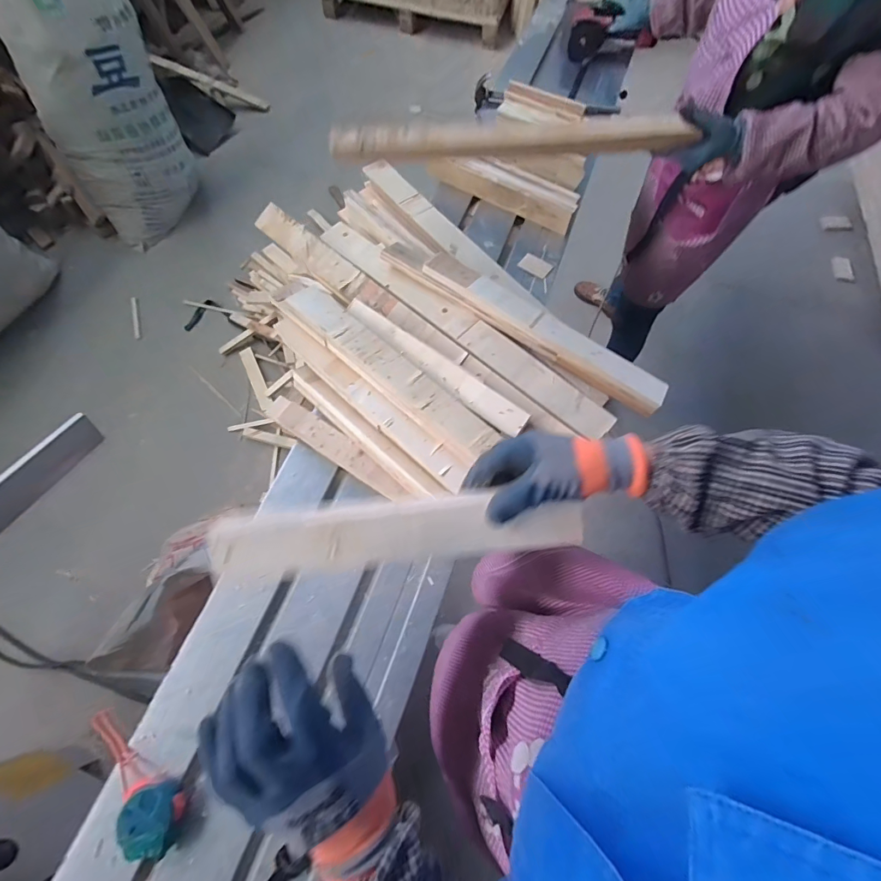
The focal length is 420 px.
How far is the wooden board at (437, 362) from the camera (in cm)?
62.2
